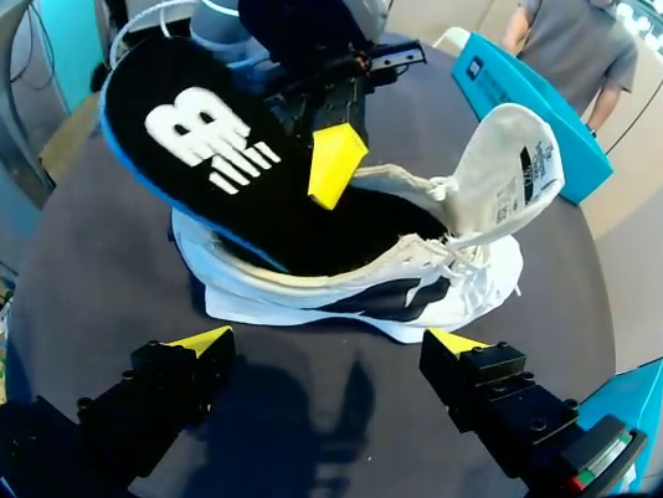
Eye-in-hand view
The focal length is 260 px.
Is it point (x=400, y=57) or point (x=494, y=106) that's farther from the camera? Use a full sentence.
Depth comparison of point (x=400, y=57) and point (x=494, y=106): the farther is point (x=494, y=106).

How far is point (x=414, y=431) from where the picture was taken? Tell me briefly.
From the lens, point (x=414, y=431) is about 17.1 cm away.

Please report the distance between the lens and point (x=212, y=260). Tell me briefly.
The camera's distance to point (x=212, y=260) comes out to 11.8 cm.

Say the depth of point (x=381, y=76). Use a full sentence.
Relative to the camera, point (x=381, y=76) sits at a depth of 13.9 cm.

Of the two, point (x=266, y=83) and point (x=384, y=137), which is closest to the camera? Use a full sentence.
Comparing point (x=266, y=83) with point (x=384, y=137), the nearer to the camera is point (x=266, y=83).

